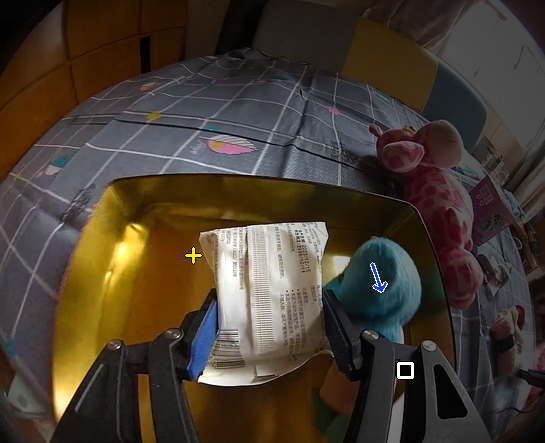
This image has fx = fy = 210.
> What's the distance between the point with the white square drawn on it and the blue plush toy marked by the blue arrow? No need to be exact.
4 centimetres
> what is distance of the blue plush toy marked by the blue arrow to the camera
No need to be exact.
9 centimetres
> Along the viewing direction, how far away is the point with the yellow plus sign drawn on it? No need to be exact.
16 centimetres
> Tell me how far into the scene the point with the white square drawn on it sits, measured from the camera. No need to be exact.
6 centimetres
